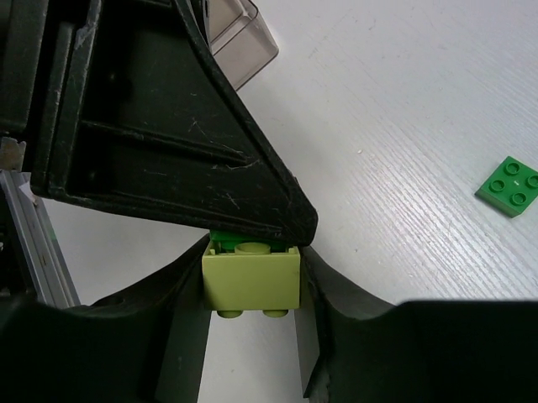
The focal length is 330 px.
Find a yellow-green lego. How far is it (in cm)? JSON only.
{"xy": [250, 277], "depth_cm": 11.3}
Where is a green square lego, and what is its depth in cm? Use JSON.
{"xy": [510, 189], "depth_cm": 23.7}
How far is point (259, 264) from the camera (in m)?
0.112
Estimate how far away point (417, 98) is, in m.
0.291
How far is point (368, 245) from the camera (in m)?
0.283
